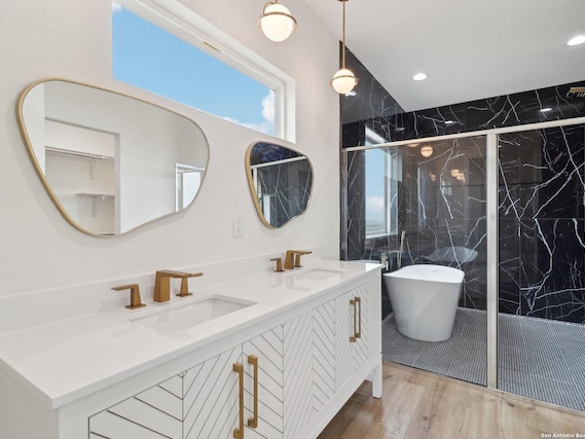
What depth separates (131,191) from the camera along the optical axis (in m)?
1.25

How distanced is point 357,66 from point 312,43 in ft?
2.57

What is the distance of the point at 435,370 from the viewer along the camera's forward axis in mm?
2287

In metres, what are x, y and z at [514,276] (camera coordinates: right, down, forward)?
(1.91, 0.48, 2.69)

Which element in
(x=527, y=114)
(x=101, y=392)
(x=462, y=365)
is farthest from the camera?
(x=527, y=114)

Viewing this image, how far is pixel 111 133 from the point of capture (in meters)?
1.20

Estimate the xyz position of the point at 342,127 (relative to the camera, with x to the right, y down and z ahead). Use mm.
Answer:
(438, -792, 2748)

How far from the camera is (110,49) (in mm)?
1196

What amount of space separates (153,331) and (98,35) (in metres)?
1.05

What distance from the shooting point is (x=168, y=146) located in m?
1.39

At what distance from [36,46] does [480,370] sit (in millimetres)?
2892

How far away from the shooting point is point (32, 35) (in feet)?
3.29

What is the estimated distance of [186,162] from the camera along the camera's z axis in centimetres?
145

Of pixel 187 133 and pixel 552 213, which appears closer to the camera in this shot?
pixel 187 133

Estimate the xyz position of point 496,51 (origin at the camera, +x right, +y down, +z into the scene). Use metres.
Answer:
(1.84, -1.51, 2.83)

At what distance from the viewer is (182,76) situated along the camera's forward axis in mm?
1596

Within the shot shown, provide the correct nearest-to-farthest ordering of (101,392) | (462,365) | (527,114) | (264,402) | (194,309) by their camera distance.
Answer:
(101,392)
(264,402)
(194,309)
(462,365)
(527,114)

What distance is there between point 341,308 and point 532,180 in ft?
8.60

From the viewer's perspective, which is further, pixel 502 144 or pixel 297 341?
pixel 502 144

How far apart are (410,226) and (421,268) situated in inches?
14.5

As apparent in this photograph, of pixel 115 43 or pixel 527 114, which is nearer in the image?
pixel 115 43

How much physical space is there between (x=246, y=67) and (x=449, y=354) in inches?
98.0

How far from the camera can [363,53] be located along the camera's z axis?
289 centimetres
